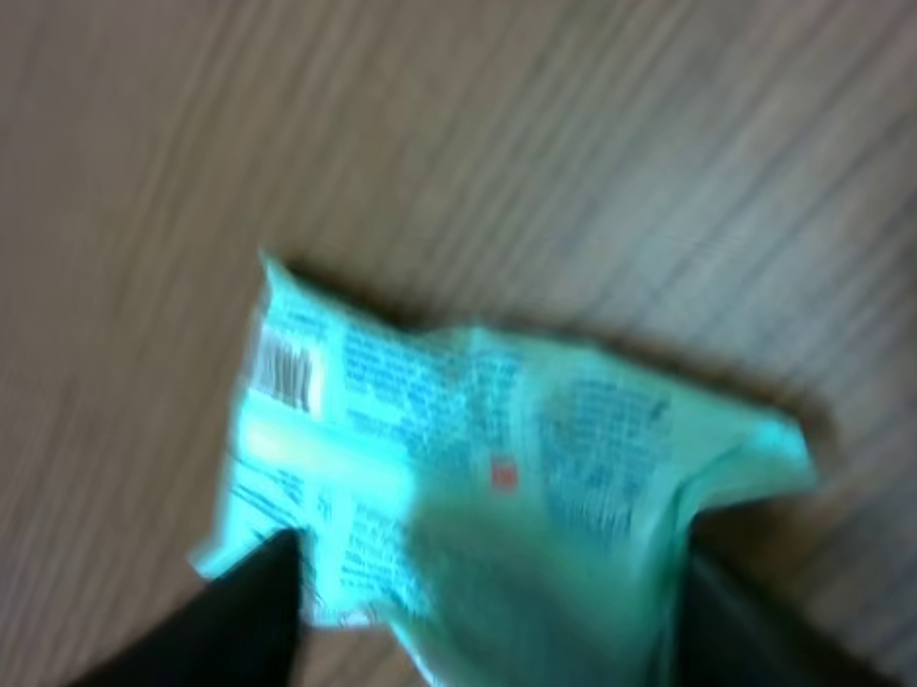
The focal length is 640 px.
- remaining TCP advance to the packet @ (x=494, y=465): 1.0 inches
